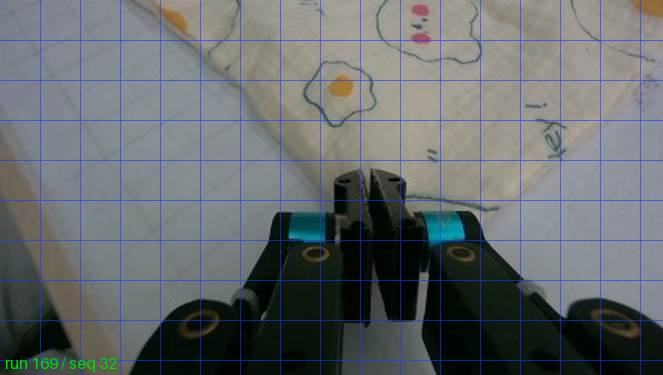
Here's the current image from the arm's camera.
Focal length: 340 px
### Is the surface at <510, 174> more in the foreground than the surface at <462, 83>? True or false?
true

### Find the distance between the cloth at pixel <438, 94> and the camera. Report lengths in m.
0.145

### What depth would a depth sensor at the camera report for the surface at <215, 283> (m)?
0.109

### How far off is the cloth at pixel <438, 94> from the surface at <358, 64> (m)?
0.037

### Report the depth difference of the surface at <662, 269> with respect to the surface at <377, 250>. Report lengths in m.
0.021

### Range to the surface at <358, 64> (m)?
0.151

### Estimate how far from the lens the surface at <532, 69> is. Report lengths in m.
0.151

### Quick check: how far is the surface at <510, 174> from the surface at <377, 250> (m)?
0.069

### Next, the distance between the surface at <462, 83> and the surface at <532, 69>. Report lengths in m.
0.034

